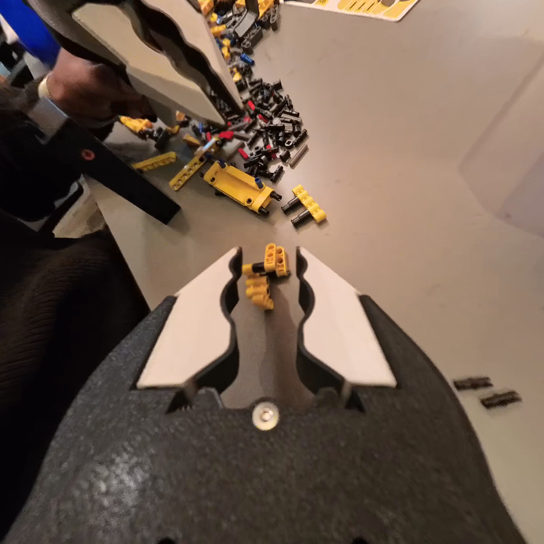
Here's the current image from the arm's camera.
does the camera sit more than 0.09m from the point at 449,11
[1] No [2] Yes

2

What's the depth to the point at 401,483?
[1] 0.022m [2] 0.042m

2

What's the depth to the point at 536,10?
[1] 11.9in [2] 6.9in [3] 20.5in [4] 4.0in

2

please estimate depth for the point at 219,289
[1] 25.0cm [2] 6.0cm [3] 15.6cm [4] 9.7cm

4

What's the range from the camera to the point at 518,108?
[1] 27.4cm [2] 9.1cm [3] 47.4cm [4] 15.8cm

4

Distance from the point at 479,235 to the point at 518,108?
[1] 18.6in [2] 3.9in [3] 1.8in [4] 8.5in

2

